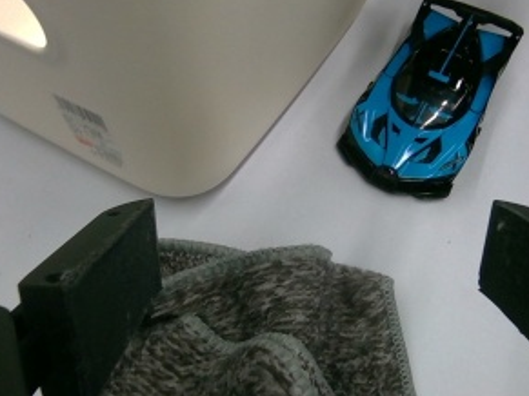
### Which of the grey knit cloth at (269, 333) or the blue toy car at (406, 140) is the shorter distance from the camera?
The grey knit cloth

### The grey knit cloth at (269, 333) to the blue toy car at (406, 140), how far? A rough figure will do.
13cm

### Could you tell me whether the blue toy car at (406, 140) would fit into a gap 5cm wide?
No

